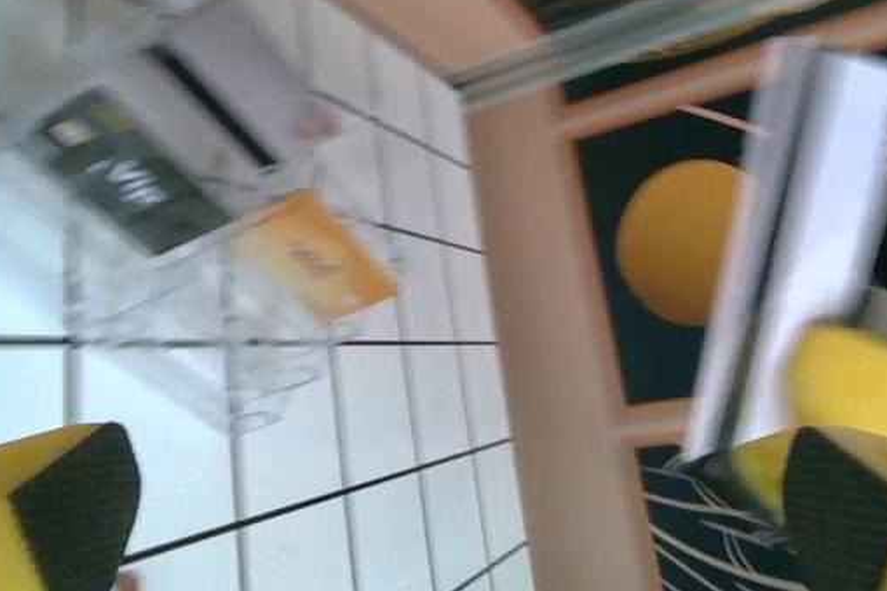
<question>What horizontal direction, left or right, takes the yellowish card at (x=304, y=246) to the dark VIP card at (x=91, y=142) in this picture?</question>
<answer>Left.</answer>
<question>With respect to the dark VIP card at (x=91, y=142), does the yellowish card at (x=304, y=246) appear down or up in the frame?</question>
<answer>Down.</answer>
